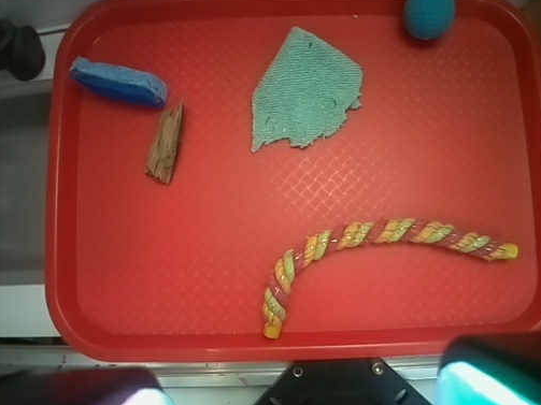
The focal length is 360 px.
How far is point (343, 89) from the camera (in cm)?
28.2
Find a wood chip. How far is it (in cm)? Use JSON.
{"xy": [168, 142], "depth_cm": 27.2}
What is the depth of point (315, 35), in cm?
27.1
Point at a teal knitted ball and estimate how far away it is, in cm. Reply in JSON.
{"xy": [429, 13], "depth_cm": 26.4}
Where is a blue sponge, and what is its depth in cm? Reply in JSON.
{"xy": [117, 81], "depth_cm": 26.0}
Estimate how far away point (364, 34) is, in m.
0.293
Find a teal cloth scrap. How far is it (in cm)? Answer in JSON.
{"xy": [303, 88], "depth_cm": 27.8}
